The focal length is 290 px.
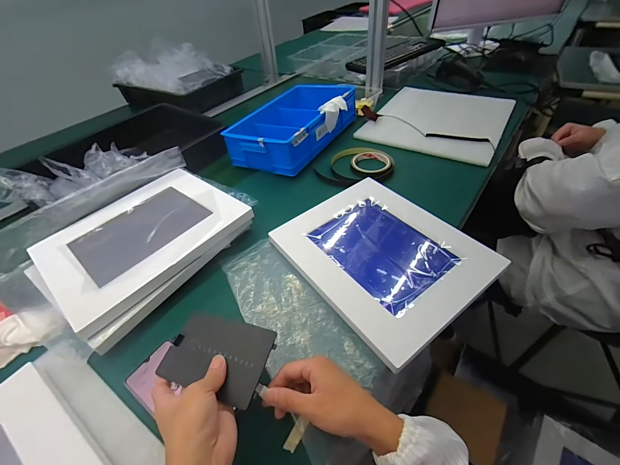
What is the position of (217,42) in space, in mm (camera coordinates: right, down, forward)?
(-681, -1397, 2188)

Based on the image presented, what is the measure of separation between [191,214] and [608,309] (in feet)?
2.775

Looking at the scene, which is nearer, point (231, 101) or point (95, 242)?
point (95, 242)

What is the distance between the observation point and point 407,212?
1.767 ft

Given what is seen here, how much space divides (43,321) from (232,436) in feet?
1.185

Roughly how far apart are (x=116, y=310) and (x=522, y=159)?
0.840 metres

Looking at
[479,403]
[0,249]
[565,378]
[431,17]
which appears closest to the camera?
[0,249]

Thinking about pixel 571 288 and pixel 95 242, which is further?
pixel 571 288

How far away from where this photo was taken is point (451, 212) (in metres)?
0.560

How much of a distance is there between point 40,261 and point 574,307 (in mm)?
1023

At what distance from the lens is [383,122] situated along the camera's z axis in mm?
798

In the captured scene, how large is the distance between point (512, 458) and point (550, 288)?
491 mm

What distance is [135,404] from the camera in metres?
0.355

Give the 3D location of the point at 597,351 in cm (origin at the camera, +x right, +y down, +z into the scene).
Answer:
(81.7, 33.8, 83.1)

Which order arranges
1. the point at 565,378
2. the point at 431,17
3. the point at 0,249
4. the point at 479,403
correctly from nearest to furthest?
the point at 0,249, the point at 479,403, the point at 565,378, the point at 431,17

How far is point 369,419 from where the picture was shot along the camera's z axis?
278 mm

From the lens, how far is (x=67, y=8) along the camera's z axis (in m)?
1.596

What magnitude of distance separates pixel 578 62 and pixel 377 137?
1050 mm

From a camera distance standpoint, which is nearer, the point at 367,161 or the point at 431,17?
the point at 367,161

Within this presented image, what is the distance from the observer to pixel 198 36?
214.1 centimetres

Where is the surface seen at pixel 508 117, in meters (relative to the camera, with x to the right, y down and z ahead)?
(0.514, -0.297, 0.768)

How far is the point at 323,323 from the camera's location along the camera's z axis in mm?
419

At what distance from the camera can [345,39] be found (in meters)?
1.309
